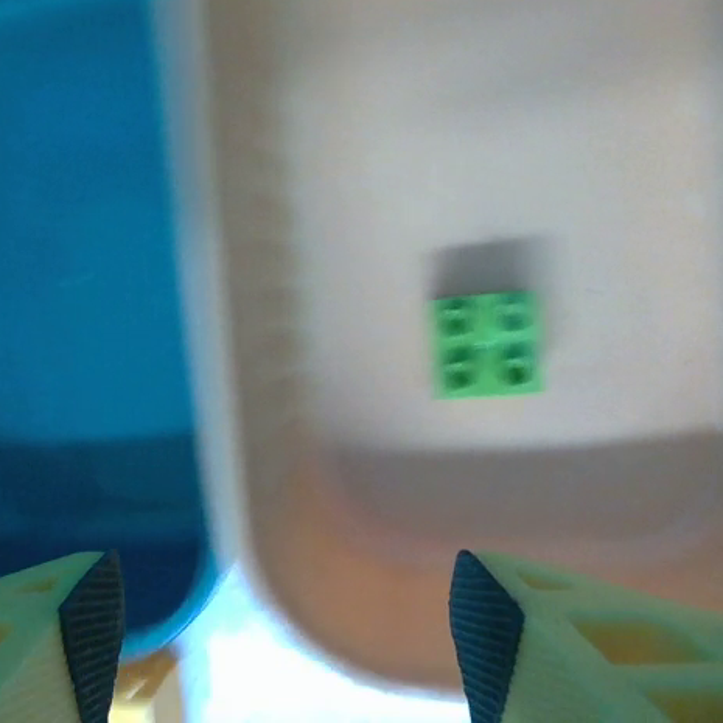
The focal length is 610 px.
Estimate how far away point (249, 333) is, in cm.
18.3
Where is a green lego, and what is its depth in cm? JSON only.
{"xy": [487, 335], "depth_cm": 18.5}
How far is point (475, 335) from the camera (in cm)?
18.6
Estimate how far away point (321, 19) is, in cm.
20.5
